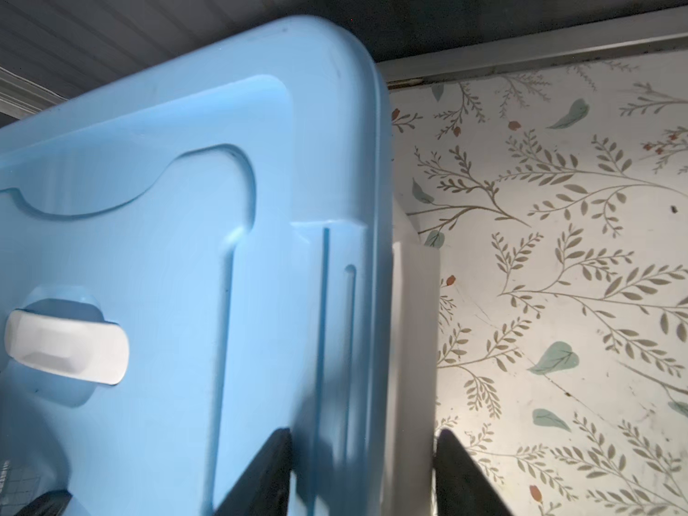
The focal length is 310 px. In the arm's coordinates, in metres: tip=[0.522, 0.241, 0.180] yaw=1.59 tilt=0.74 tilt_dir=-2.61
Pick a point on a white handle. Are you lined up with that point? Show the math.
White handle: at (81, 350)
Spot straight below the gripper: (361, 446)
Offset right in the picture ≈ -0.133 m
Offset up in the picture ≈ 0.024 m
Picture right, in the arm's axes = (cos(yaw), sin(yaw)) = (cos(1.59), sin(1.59)) = (-0.019, 1.000)
Picture up, in the arm's axes = (-sin(yaw), cos(yaw)) = (-1.000, -0.019)
Move = offset right × picture right + offset up × picture up = -0.133 × (-0.019, 1.000) + 0.024 × (-1.000, -0.019) = (-0.021, -0.133) m
Target = tip + move = (0.522, 0.241) + (-0.021, -0.133) = (0.501, 0.108) m
Distance to move = √((-0.021)² + (-0.133)²) = 0.135 m
Lined up (within 0.02 m)? 0.135 ≥ 0.02, so no
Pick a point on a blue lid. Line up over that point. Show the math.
Blue lid: at (179, 208)
Spot straight below the gripper: (361, 446)
Offset right in the picture ≈ -0.072 m
Offset up in the picture ≈ 0.076 m
Picture right, in the arm's axes = (cos(yaw), sin(yaw)) = (cos(1.59), sin(1.59)) = (-0.019, 1.000)
Picture up, in the arm's axes = (-sin(yaw), cos(yaw)) = (-1.000, -0.019)
Move = offset right × picture right + offset up × picture up = -0.072 × (-0.019, 1.000) + 0.076 × (-1.000, -0.019) = (-0.075, -0.073) m
Target = tip + move = (0.522, 0.241) + (-0.075, -0.073) = (0.447, 0.168) m
Distance to move = √((-0.075)² + (-0.073)²) = 0.105 m
Lined up already (within 0.02 m)? 0.105 ≥ 0.02, so no
